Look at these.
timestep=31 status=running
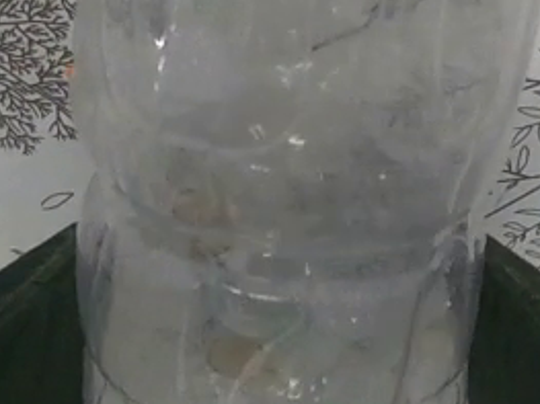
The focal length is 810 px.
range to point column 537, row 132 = 14.9 cm
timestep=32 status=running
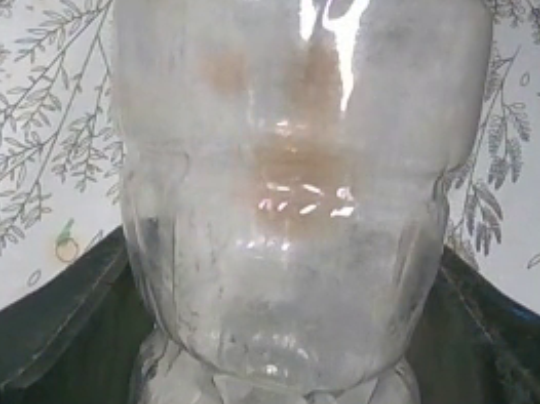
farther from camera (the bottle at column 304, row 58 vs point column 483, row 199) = Point column 483, row 199
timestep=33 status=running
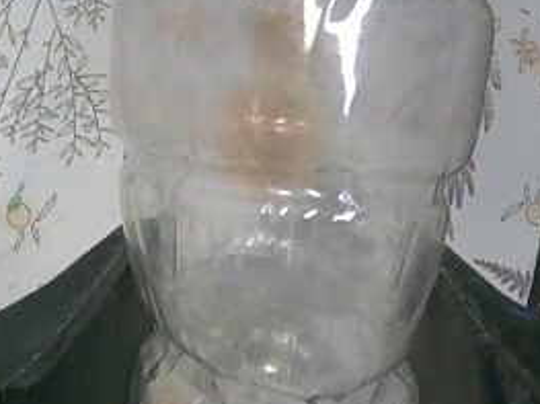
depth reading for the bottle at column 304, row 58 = 9.2 cm
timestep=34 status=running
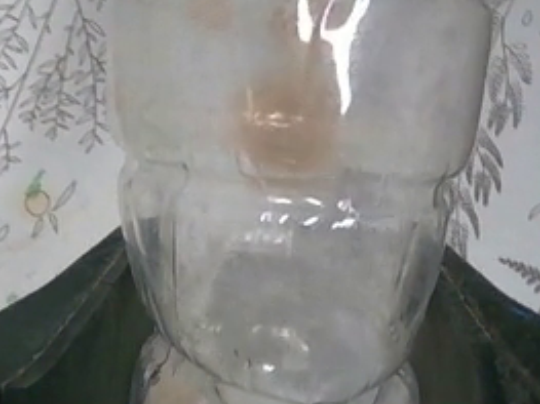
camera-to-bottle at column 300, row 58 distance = 9.2 cm
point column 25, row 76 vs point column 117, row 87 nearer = Point column 117, row 87
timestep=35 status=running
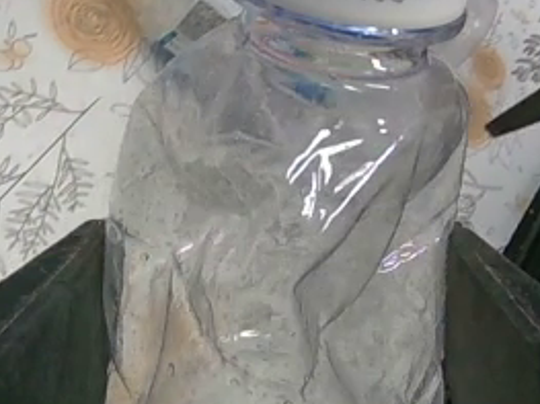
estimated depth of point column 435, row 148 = 11.4 cm
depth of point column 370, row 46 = 10.1 cm
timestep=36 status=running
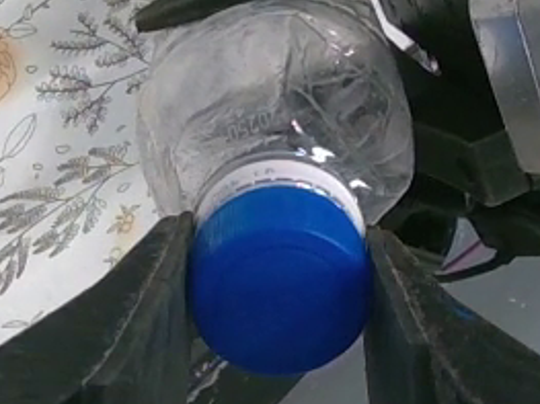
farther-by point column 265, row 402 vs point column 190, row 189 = 29.5 cm
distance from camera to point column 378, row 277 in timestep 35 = 11.8 cm
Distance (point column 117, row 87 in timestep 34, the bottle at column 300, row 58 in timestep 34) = 2.8 cm
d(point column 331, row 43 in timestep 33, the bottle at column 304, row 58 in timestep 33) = 0.4 cm
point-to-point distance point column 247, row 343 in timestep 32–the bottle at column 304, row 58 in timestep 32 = 3.4 cm
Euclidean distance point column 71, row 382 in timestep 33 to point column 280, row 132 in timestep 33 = 3.6 cm
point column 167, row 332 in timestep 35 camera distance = 12.3 cm
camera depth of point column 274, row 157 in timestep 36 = 15.2 cm
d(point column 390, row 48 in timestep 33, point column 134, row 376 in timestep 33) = 6.1 cm
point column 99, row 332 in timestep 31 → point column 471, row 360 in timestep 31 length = 6.1 cm
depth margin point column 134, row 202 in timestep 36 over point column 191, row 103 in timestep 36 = 19.4 cm
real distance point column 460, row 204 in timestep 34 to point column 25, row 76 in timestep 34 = 15.8 cm
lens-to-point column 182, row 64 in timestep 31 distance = 13.0 cm
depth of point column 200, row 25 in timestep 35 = 33.0 cm
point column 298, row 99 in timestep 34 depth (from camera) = 9.2 cm
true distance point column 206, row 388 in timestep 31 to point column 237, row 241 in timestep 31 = 2.5 cm
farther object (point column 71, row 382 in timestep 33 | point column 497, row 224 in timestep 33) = Point column 497, row 224 in timestep 33
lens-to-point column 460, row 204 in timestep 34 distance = 28.4 cm
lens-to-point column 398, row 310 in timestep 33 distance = 10.2 cm
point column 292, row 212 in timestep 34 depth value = 9.4 cm
